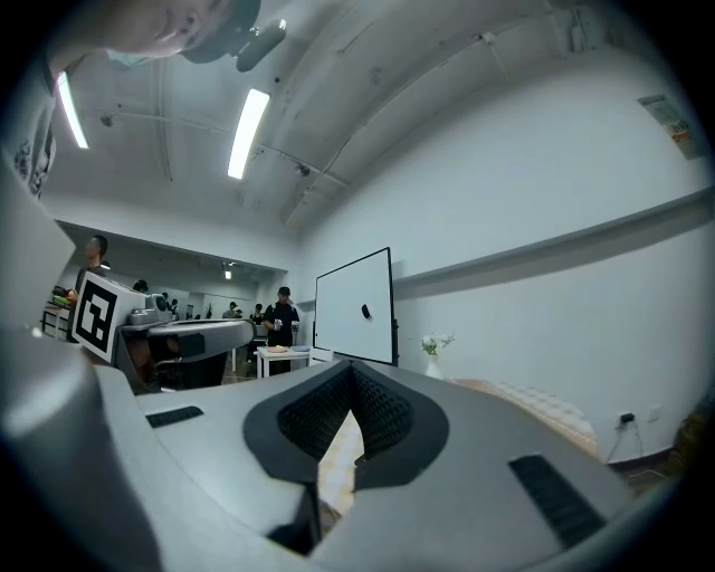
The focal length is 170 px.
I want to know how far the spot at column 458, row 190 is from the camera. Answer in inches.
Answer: 41.4 inches
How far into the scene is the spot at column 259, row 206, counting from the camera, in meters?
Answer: 2.974 meters
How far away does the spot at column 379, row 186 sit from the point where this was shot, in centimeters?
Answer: 177.3 centimeters
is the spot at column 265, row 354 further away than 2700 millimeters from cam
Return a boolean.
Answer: false
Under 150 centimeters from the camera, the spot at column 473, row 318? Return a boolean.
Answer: true
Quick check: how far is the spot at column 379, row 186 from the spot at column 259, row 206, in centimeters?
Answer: 255.0 centimeters
